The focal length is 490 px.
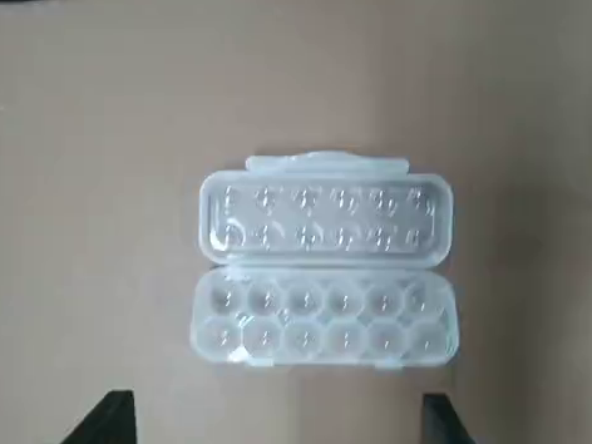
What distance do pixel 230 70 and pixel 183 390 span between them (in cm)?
40.3

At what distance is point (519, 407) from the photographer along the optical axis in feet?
1.967

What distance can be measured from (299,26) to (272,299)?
0.330m

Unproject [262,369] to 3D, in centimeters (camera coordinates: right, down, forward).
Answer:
(-4.2, 18.6, 60.9)

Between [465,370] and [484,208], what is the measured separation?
0.672 feet

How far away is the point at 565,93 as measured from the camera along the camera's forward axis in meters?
0.590

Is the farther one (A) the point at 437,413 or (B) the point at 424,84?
(B) the point at 424,84

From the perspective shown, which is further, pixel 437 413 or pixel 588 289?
pixel 588 289

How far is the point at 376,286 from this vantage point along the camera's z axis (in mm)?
592

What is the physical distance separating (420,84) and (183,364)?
1.493 ft

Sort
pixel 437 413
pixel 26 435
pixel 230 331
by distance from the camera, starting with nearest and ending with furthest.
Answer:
1. pixel 437 413
2. pixel 230 331
3. pixel 26 435

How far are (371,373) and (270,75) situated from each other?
0.389 metres

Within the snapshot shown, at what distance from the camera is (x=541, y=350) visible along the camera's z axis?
0.598 m

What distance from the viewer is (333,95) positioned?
0.597m

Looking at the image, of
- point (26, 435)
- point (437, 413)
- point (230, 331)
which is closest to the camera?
point (437, 413)

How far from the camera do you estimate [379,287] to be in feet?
1.941

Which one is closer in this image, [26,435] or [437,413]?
[437,413]

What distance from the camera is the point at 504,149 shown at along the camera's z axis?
1.949ft

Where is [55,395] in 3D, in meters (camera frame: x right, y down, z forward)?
(-0.308, 0.223, 0.618)

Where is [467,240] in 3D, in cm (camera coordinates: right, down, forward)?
(21.3, 2.3, 59.9)

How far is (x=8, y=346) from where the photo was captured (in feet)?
2.026

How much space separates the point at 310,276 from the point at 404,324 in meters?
0.127

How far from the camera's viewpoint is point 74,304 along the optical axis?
61.3cm
